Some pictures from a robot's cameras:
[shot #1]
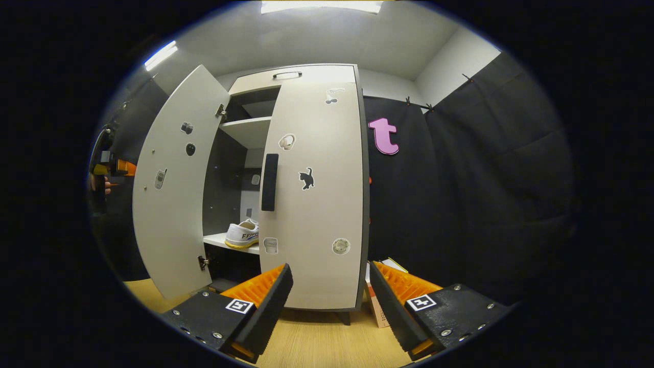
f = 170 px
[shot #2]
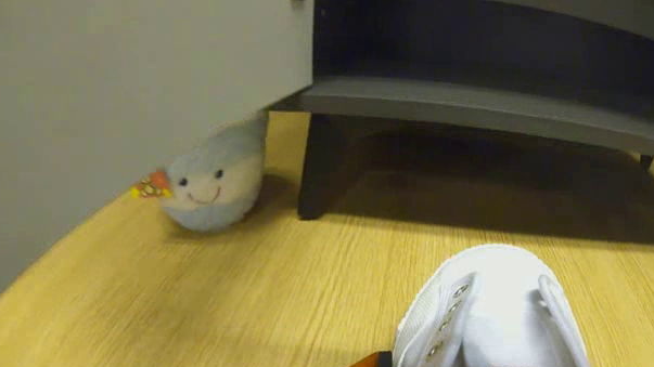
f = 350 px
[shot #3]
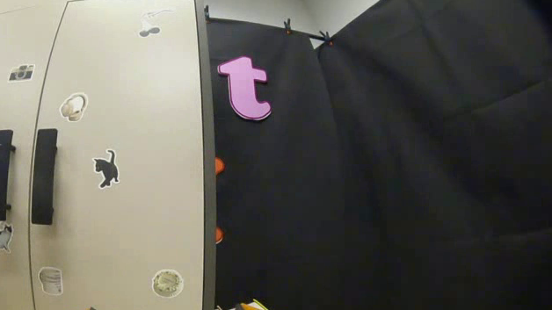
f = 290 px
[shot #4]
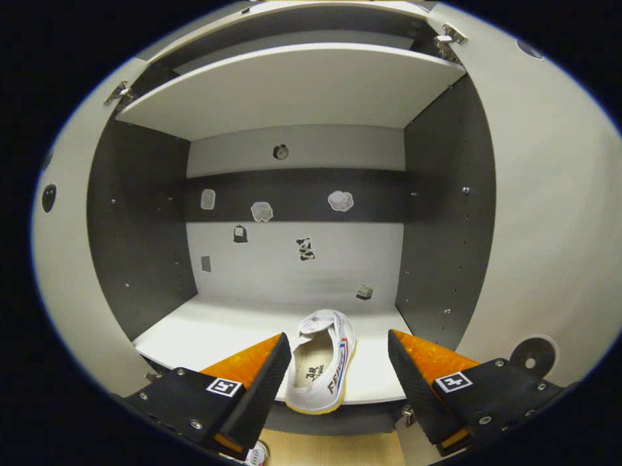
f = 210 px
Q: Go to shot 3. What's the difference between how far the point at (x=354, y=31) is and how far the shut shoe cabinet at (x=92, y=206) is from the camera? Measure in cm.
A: 73cm.
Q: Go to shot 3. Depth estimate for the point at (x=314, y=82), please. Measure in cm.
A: 112cm.
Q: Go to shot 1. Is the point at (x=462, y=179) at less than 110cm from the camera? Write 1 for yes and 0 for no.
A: 1
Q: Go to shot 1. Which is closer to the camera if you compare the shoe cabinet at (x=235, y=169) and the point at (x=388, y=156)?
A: The shoe cabinet at (x=235, y=169).
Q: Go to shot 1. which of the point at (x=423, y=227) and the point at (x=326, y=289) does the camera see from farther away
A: The point at (x=423, y=227).
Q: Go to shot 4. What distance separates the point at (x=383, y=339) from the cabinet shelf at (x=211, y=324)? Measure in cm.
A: 34cm.
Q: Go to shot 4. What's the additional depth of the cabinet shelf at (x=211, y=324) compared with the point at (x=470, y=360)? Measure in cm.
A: 29cm.
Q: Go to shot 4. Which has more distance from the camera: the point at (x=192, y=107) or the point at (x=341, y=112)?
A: The point at (x=341, y=112).
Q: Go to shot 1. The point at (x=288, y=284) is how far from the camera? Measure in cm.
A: 13cm.
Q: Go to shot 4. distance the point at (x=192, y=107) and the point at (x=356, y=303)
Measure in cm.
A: 56cm.
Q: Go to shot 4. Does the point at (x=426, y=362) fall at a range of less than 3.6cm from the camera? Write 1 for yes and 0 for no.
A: 0
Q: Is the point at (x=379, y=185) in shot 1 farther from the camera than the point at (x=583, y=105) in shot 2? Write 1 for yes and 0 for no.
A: 1
